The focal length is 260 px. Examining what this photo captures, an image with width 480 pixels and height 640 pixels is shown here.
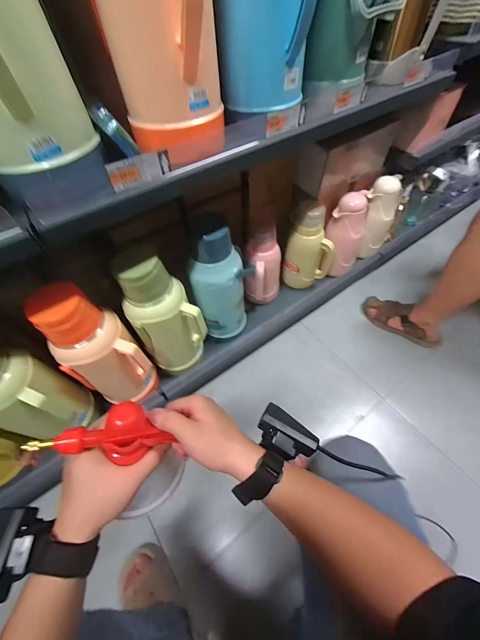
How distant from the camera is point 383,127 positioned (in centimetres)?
71.3

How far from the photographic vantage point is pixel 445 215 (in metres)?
1.15

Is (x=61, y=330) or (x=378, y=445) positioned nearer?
(x=61, y=330)

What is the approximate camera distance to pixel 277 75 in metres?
0.45

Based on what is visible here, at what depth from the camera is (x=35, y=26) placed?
0.918 feet

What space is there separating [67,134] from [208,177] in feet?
1.27

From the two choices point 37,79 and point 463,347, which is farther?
point 463,347

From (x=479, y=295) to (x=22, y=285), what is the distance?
118.4cm

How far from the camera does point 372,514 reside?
0.833ft

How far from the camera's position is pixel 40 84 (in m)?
0.29

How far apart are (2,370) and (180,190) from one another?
51.7cm

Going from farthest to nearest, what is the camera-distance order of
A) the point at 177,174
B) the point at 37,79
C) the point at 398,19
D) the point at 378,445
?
the point at 378,445, the point at 398,19, the point at 177,174, the point at 37,79

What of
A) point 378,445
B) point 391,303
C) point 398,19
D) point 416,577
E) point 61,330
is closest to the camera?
point 416,577

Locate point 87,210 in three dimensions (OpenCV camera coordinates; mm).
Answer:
(-232, -167, 400)

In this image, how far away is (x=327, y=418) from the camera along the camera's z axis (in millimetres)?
854

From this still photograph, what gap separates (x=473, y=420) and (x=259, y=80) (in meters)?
1.11

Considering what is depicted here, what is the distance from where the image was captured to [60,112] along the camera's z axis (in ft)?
1.06

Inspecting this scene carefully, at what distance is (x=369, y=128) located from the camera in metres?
0.69

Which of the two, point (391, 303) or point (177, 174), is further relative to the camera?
point (391, 303)

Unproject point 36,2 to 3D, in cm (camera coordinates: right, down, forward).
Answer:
(-21.8, -34.0, 28.2)

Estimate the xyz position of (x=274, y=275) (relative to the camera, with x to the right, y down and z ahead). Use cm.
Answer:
(10.9, -14.4, 84.2)

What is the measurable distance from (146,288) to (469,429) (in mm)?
1068

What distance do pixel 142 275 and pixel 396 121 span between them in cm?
79.0
